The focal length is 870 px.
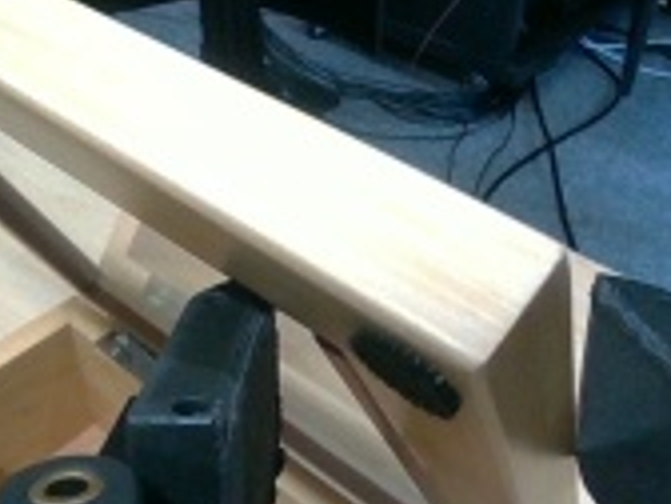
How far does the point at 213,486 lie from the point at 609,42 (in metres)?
1.994

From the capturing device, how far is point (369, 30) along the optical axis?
5.435 feet

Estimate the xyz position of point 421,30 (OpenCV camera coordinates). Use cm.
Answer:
(15.9, -40.7, 163.2)

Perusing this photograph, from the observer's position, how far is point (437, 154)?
5.280 feet

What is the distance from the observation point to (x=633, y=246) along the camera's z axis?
1435mm

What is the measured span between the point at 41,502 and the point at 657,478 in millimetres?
56

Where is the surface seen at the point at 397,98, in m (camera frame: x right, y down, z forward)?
(0.121, -0.296, 1.707)

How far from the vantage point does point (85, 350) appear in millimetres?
346

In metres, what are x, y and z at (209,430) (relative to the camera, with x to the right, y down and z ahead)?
(-0.010, 0.015, 0.071)

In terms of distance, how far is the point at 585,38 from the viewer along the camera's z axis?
6.239 ft

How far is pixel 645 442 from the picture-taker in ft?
0.279

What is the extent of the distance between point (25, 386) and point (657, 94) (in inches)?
66.51

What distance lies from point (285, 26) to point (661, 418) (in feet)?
6.268

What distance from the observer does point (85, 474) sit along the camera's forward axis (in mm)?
69

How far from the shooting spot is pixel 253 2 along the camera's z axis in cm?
157.3

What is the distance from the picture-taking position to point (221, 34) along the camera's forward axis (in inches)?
62.00
